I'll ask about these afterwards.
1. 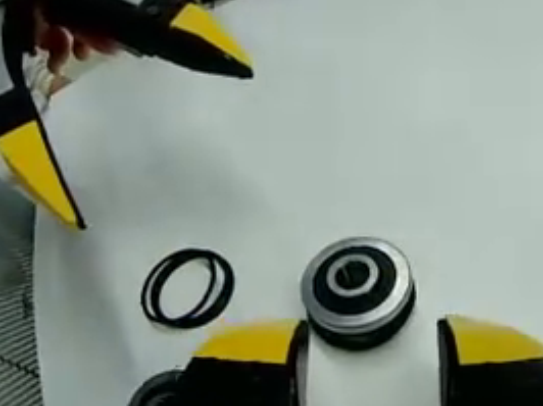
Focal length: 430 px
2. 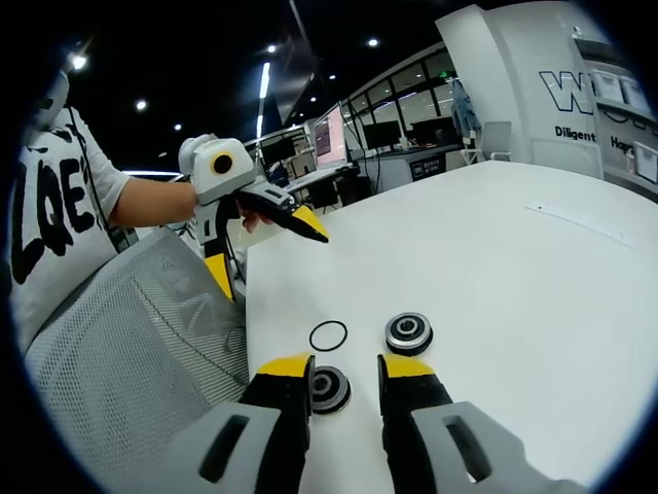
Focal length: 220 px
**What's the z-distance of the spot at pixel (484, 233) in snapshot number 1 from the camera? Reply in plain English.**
The range from the camera to the spot at pixel (484, 233) in snapshot number 1 is 16.9 cm.

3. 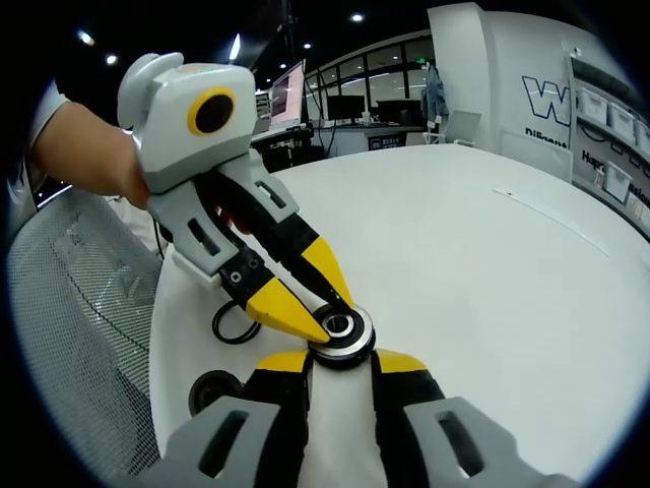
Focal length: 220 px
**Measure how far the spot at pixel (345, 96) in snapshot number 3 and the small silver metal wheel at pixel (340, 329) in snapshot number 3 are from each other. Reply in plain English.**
The distance separating the spot at pixel (345, 96) in snapshot number 3 and the small silver metal wheel at pixel (340, 329) in snapshot number 3 is roughly 273.5 cm.

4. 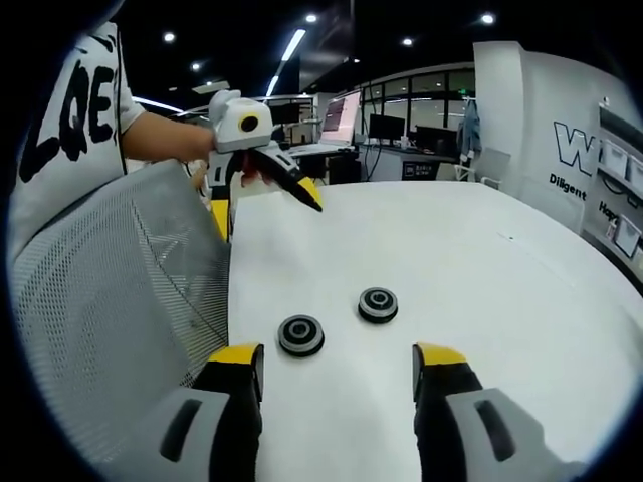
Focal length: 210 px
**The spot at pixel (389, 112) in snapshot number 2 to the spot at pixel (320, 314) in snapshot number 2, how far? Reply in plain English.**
Going straight from the spot at pixel (389, 112) in snapshot number 2 to the spot at pixel (320, 314) in snapshot number 2 covers 446.0 cm.

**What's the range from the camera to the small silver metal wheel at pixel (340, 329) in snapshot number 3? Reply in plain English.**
The z-distance from the camera to the small silver metal wheel at pixel (340, 329) in snapshot number 3 is 12.3 cm.

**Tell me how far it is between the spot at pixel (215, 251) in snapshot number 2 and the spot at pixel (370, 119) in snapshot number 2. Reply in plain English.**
distance from the spot at pixel (215, 251) in snapshot number 2 to the spot at pixel (370, 119) in snapshot number 2 is roughly 483.4 cm

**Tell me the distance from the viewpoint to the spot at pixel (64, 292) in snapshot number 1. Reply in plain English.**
The estimated depth of the spot at pixel (64, 292) in snapshot number 1 from the camera is 23.6 cm.

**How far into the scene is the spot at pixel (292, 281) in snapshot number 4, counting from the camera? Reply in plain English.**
From where the picture was taken, the spot at pixel (292, 281) in snapshot number 4 is about 27.4 cm away.

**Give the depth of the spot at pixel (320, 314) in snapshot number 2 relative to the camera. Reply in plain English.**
The estimated depth of the spot at pixel (320, 314) in snapshot number 2 from the camera is 26.4 cm.

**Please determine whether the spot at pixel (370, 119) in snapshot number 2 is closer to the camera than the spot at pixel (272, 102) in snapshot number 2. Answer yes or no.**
no

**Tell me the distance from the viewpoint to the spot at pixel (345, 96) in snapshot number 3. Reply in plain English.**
The spot at pixel (345, 96) in snapshot number 3 appears at a camera distance of 209.4 cm.

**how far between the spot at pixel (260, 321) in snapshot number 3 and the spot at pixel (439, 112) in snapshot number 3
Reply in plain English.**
The 3D distance between the spot at pixel (260, 321) in snapshot number 3 and the spot at pixel (439, 112) in snapshot number 3 comes to 242.1 cm.

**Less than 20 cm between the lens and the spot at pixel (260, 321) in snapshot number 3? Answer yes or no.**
yes

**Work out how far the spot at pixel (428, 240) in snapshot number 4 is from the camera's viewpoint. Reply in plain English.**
The camera is separated from the spot at pixel (428, 240) in snapshot number 4 by 36.9 cm.

